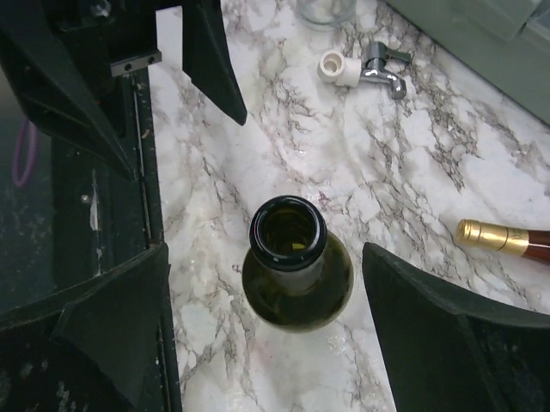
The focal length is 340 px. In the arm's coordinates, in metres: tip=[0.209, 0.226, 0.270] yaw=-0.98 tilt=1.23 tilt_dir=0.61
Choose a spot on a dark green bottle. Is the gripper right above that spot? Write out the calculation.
Dark green bottle: pixel (296, 268)
Spot straight below the gripper: (264, 252)
Gap right in the image: about 0.015 m
Gap up in the image: about -0.012 m
Image right, in the arm's axes = (cos(yaw), sin(yaw)) = (cos(-0.98), sin(-0.98)) = (0.557, -0.830)
Image up, in the arm's axes = (-sin(yaw), cos(yaw)) = (0.830, 0.557)
Move = gap right * image right + gap up * image up = 0.015 * (0.557, -0.830) + (-0.012) * (0.830, 0.557) = (-0.002, -0.019) m
Goal = tip + move = (0.209, 0.226) + (-0.002, -0.019) = (0.207, 0.207) m
Length of the move = sqrt((-0.002)^2 + (-0.019)^2) = 0.019 m
Lined up (within 0.02 m)? 0.019 < 0.02, so yes
